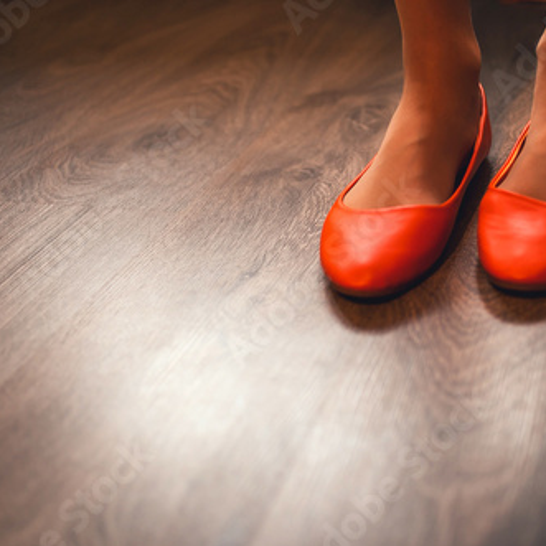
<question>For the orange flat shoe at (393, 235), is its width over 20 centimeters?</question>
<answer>no</answer>
